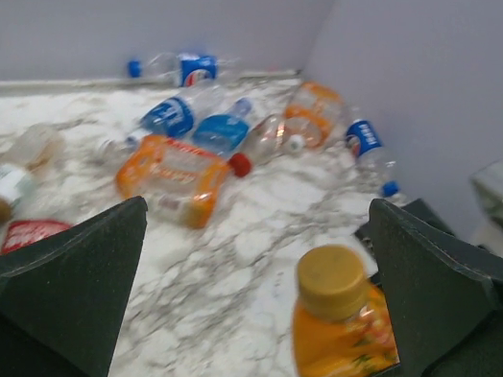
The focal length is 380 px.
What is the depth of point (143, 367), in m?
0.405
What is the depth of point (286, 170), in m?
0.710
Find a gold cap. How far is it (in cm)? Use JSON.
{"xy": [333, 287], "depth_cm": 19.7}
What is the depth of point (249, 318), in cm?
48.8
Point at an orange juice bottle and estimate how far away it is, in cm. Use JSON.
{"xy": [342, 328], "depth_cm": 20.4}
